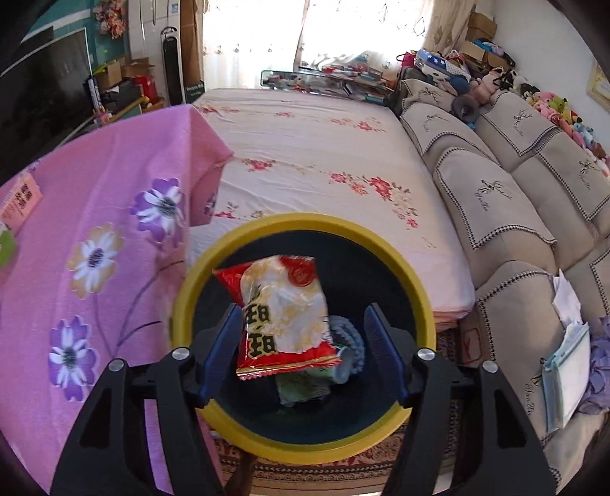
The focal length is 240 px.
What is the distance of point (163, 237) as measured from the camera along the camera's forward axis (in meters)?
0.17

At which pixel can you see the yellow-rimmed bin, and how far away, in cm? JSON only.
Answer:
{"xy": [305, 222], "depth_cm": 24.3}

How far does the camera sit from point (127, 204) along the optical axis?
0.569 feet

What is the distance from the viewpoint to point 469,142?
1.05 meters

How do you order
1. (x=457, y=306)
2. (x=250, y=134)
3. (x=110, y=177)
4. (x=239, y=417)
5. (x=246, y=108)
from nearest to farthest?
(x=239, y=417) → (x=110, y=177) → (x=457, y=306) → (x=250, y=134) → (x=246, y=108)

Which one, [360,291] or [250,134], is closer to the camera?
[360,291]

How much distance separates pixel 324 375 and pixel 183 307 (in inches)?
6.98

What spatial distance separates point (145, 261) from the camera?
5.71 inches

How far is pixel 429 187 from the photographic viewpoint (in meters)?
1.14

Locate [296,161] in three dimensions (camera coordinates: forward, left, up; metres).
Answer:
(1.115, 0.032, 0.439)

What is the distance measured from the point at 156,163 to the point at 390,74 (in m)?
2.61

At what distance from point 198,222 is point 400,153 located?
1.34 meters

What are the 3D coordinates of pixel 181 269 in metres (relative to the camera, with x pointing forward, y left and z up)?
(0.195, 0.111, -0.019)

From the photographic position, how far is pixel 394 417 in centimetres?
14.1

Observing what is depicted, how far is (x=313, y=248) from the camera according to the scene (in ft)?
0.86

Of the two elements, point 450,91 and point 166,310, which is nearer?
point 166,310

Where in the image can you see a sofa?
[514, 198]

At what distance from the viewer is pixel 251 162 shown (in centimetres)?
107.3

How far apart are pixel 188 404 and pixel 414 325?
0.21 m
